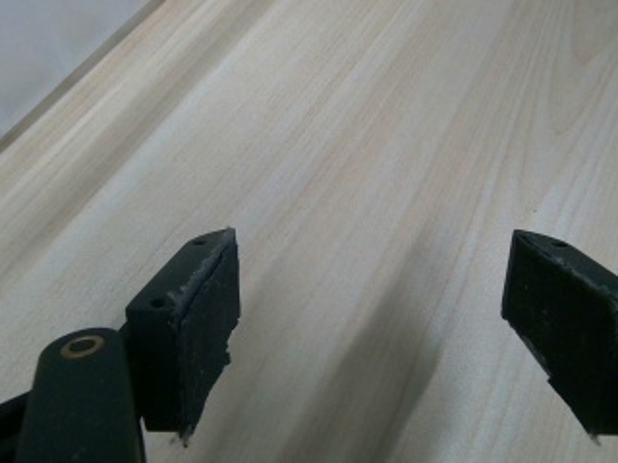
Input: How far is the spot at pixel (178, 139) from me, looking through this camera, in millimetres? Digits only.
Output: 136
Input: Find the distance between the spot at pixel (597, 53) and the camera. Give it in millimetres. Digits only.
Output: 175
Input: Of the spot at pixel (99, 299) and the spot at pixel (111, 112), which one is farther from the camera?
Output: spot at pixel (111, 112)
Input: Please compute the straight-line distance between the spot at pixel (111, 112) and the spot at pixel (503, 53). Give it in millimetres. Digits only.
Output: 151
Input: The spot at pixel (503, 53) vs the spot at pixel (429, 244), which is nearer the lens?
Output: spot at pixel (429, 244)
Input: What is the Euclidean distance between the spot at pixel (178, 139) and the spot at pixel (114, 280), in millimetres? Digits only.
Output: 48
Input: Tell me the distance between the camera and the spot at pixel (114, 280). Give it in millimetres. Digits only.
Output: 118
